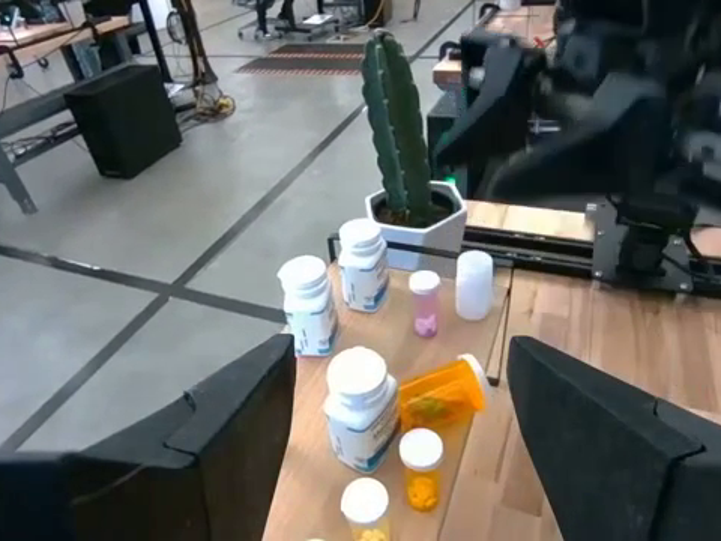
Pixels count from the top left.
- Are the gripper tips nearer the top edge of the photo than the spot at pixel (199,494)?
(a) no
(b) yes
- (b) yes
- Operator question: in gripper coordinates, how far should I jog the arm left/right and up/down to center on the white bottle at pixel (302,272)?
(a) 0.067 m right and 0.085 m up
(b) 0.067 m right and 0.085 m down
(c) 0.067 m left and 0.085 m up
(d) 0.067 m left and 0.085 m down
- (d) 0.067 m left and 0.085 m down
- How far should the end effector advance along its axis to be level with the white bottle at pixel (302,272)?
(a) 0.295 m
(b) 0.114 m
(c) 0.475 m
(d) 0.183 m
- (a) 0.295 m
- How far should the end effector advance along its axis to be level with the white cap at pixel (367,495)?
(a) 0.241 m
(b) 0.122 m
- (b) 0.122 m
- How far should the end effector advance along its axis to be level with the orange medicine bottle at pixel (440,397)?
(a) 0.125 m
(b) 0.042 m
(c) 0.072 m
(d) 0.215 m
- (d) 0.215 m
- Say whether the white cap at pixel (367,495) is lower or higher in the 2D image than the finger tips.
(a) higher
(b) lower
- (b) lower
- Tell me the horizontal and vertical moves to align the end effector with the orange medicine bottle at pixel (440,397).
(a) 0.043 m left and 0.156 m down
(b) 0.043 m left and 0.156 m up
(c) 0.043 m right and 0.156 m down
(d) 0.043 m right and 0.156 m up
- (c) 0.043 m right and 0.156 m down
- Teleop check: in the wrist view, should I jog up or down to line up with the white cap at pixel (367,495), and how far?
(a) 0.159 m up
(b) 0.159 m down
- (b) 0.159 m down
